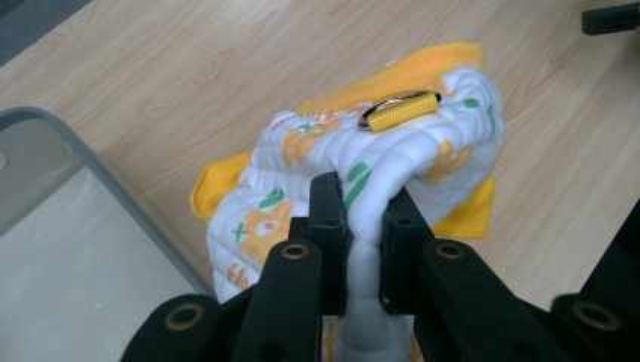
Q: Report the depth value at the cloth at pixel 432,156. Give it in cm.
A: 9.2 cm.
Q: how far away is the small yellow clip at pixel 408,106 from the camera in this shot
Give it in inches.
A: Maybe 3.9 in.
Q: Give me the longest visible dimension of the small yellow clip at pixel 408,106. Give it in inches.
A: Somewhere around 1.1 in.
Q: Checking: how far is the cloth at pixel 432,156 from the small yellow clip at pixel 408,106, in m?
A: It's about 0.018 m.
